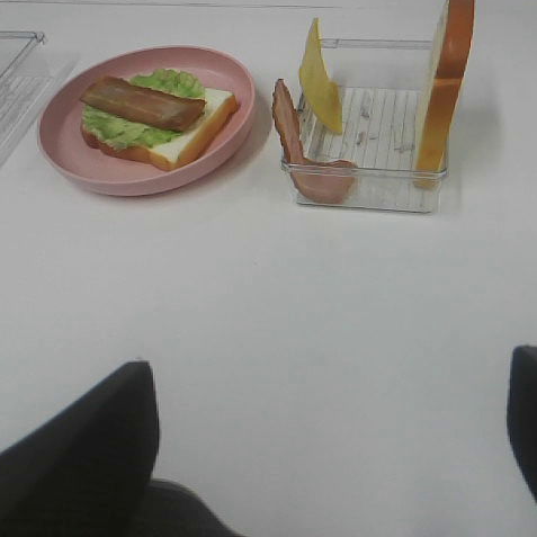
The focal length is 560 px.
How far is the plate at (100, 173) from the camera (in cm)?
51.1
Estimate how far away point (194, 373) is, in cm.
39.2
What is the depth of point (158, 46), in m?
0.602
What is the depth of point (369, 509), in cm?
32.9
